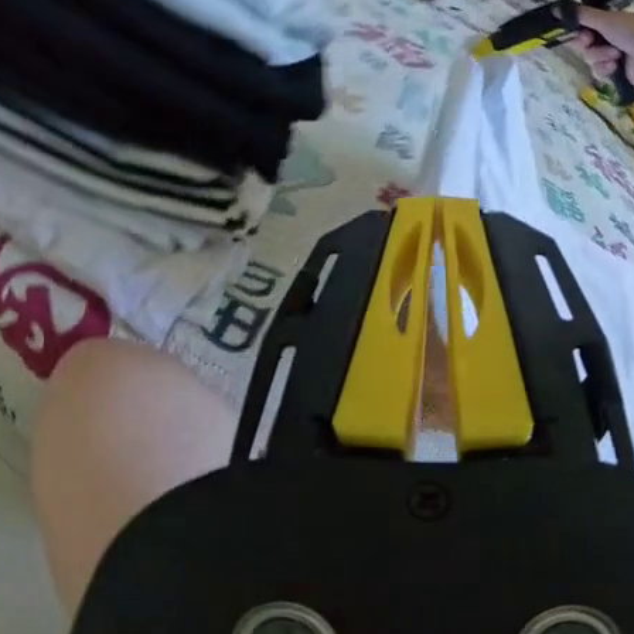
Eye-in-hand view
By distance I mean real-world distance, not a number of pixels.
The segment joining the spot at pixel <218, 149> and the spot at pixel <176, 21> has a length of 11 cm.
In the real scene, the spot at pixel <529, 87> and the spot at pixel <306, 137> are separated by 117 cm, point to point.
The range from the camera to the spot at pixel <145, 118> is 29 cm.
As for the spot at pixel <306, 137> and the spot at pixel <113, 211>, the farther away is the spot at pixel <306, 137>.
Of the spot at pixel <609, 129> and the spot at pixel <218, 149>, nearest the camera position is the spot at pixel <218, 149>.
